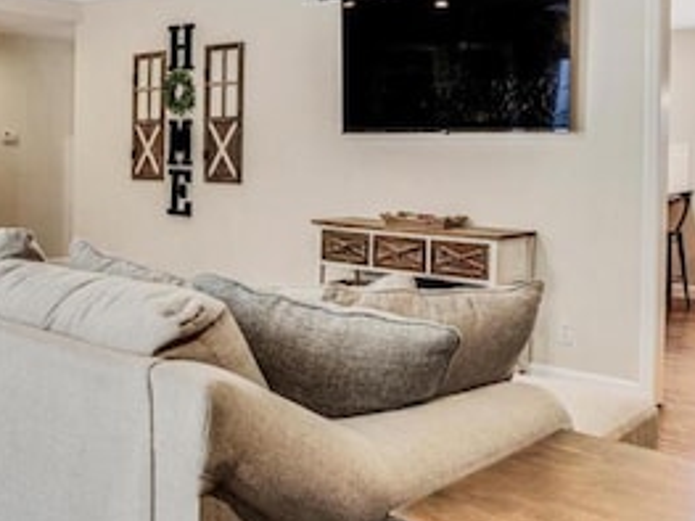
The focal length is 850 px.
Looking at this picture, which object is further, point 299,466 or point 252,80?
point 252,80

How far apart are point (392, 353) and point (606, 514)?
18.0 inches

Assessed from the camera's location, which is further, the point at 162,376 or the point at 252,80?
the point at 252,80

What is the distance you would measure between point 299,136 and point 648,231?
2.34 metres

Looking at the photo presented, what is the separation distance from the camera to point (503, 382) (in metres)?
2.02

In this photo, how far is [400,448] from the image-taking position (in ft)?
5.11

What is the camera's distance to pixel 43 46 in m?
8.26

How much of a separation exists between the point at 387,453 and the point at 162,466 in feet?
1.36

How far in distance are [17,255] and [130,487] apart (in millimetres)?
858

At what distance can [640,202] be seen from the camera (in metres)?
4.36

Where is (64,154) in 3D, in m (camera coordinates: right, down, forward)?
(-2.94, -1.10, 8.52)

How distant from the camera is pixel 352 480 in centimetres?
141

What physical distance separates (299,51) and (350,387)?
4238 mm

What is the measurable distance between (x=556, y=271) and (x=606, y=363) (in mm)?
526

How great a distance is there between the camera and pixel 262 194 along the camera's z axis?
19.4 ft

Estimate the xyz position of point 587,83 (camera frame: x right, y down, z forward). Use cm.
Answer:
(124, -93, 446)

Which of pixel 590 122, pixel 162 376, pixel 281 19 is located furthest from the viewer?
pixel 281 19

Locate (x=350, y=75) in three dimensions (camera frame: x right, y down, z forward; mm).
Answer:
(7, -1169, 5250)

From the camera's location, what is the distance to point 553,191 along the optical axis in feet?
15.3

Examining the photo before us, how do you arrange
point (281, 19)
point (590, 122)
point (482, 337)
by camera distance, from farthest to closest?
point (281, 19)
point (590, 122)
point (482, 337)

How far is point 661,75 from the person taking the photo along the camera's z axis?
13.9 feet

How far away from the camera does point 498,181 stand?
4.85 metres

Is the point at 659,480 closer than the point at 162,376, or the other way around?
the point at 162,376
